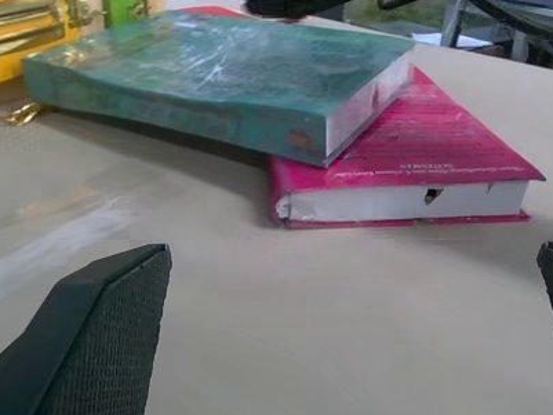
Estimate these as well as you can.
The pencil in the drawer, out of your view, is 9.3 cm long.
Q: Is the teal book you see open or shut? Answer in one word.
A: shut
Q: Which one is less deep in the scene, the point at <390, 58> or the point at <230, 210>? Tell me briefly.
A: the point at <230, 210>
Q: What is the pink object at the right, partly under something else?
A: a pink book
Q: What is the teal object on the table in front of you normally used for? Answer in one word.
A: reading
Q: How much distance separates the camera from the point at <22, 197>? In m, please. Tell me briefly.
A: Somewhere near 0.303 m.
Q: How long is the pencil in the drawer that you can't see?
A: The pencil in the drawer is 9.3 cm long.
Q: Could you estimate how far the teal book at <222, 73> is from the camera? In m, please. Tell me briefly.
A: Roughly 0.368 m.
